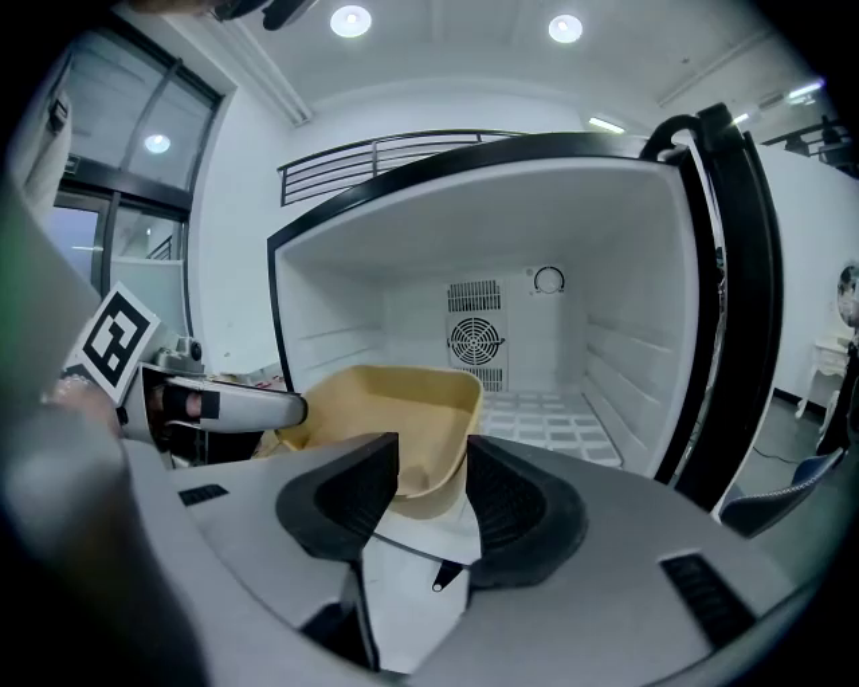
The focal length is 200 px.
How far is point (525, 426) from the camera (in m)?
0.228
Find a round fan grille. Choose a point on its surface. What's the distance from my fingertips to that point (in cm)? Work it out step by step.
Where the fingertips would meet: at (419, 433), depth ≈ 10.7 cm
Round fan grille: at (473, 338), depth ≈ 33.0 cm
Forward = object depth − fingertip depth = 33.0 − 10.7 = 22.3 cm
Right of the fingertips ≈ 7.5 cm
Down from the fingertips ≈ -5.2 cm
Straight-line distance = √(forward² + right² + down²) = √(22.3² + 7.5² + (-5.2)²) = 24.1 cm
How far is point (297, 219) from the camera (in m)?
0.175
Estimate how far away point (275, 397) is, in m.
0.122
